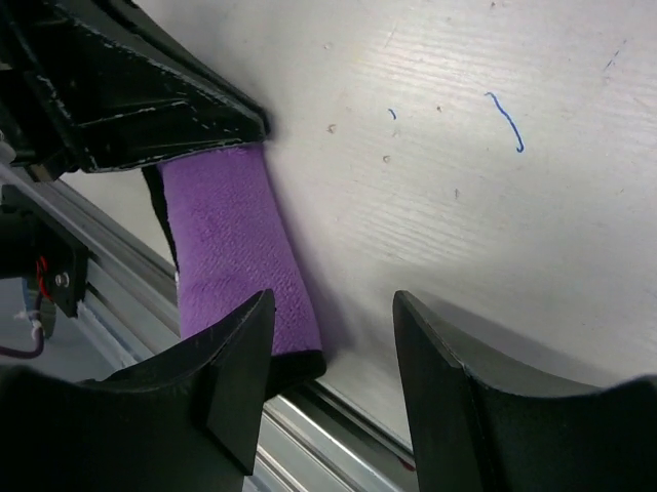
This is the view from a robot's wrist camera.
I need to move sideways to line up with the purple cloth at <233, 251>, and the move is 4.4 cm to the left.
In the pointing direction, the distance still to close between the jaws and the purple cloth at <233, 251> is 3.2 cm.
